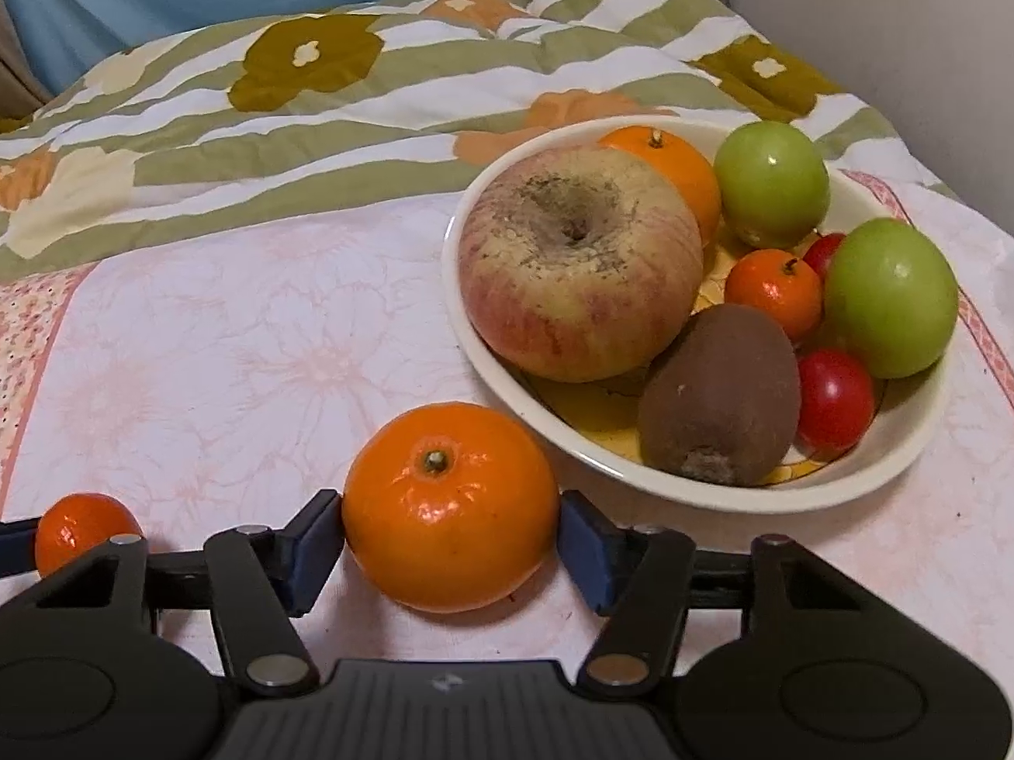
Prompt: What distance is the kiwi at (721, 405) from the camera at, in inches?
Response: 5.6in

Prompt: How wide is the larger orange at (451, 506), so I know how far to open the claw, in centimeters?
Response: 5.4cm

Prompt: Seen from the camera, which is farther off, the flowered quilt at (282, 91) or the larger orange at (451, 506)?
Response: the flowered quilt

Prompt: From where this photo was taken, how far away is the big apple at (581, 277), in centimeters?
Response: 14.1cm

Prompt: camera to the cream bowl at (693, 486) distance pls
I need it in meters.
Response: 0.136m

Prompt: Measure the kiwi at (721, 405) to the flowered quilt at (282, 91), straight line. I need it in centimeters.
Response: 79.6cm

